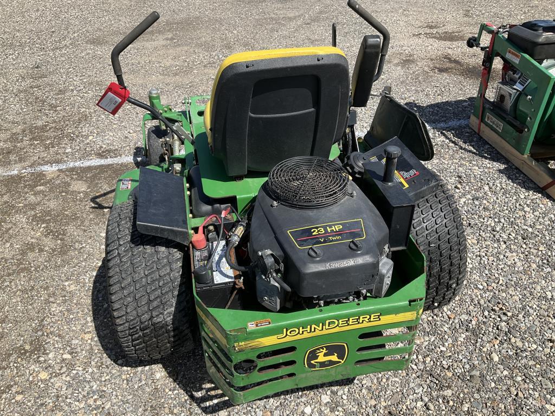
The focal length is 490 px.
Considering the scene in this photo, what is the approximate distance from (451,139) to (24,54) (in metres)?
7.45

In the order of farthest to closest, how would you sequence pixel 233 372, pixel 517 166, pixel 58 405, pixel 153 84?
pixel 153 84 → pixel 517 166 → pixel 58 405 → pixel 233 372

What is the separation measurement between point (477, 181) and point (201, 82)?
14.4 feet

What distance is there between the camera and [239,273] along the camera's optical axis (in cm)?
279

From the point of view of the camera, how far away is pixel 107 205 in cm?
483

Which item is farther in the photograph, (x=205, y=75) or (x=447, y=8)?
(x=447, y=8)

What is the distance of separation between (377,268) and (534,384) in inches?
59.6

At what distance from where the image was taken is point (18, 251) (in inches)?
168

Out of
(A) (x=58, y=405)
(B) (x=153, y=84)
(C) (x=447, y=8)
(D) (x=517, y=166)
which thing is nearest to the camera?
(A) (x=58, y=405)

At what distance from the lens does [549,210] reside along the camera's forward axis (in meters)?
4.68

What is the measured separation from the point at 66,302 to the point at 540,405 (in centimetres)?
331

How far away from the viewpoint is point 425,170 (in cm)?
319

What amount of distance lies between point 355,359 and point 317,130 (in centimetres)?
135

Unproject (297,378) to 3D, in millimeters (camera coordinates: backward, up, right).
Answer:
(-2662, -924, 107)

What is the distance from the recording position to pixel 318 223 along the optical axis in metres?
2.60

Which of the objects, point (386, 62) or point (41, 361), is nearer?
point (41, 361)

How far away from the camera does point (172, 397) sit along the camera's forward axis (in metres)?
3.05

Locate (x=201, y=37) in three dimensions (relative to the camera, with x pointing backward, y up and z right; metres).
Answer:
(-9.25, 3.20, -1.42)

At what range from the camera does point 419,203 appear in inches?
133

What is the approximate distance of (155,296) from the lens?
285 cm

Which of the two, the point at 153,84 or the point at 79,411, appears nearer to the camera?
the point at 79,411

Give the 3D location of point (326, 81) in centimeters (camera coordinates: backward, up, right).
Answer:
(-274, 70, 27)

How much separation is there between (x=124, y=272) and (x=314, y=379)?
1241 mm
